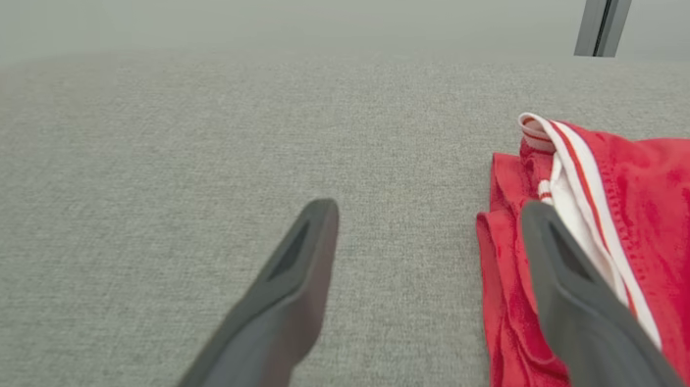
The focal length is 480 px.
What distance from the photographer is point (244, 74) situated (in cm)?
37.8

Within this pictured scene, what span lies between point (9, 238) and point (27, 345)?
6.9 centimetres

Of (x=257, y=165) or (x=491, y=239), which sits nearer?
(x=491, y=239)

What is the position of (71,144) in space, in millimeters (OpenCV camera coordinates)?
(-155, -29, 310)

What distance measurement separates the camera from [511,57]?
37.3cm

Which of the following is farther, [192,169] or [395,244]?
[192,169]

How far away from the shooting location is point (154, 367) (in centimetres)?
18.3

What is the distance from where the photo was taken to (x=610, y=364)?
0.204ft

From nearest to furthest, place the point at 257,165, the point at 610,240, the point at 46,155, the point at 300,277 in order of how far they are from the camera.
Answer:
the point at 300,277
the point at 610,240
the point at 257,165
the point at 46,155

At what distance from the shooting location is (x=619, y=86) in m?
0.320

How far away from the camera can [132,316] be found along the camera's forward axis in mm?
201

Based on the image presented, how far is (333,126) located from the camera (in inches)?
11.75

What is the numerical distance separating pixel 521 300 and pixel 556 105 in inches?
7.27

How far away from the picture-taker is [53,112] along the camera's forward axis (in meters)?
0.351

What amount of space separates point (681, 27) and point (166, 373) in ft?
2.526

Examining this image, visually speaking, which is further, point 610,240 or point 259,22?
point 259,22

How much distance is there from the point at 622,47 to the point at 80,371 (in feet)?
2.435

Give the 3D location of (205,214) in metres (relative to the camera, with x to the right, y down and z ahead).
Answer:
(-0.064, 0.009, 0.243)

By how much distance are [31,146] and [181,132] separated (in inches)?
3.31

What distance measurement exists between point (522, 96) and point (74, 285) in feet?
0.882

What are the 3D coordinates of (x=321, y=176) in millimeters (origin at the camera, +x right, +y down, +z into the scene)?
(-11, -9, 258)

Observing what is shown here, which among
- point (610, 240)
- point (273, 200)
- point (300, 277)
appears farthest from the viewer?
point (273, 200)

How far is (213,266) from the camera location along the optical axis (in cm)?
21.6
